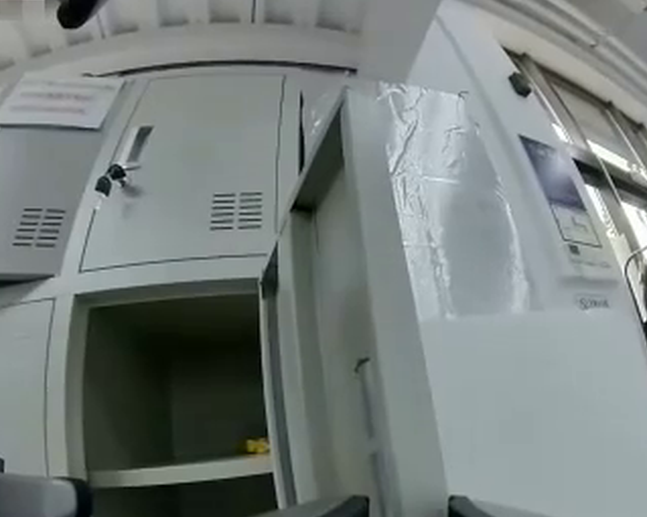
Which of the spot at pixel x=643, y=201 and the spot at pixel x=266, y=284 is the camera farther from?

The spot at pixel x=643, y=201, it's more distant.

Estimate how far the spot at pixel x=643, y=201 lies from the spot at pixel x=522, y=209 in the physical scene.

About 265 centimeters apart.

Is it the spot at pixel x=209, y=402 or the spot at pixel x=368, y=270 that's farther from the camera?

The spot at pixel x=209, y=402 is farther.

